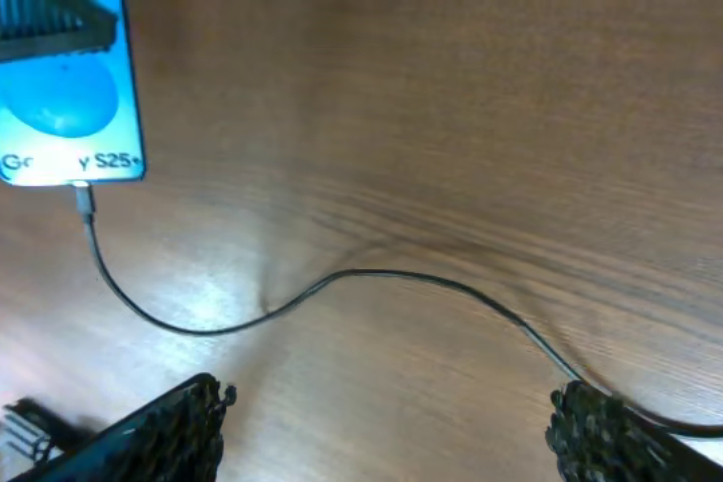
Measured only along the gripper's pointing direction, how far away from the fingertips is the phone near (x=56, y=99) in mm? Roughly is fine.
Answer:
about 172 millimeters
Does the phone near (x=56, y=99) sit on the left-hand side of the gripper in this picture? (yes/no)
Answer:
yes
vertical distance from gripper axis to the phone near (x=56, y=99) (gripper frame) in mm? Roughly is fine.
Answer:
up 43 millimeters
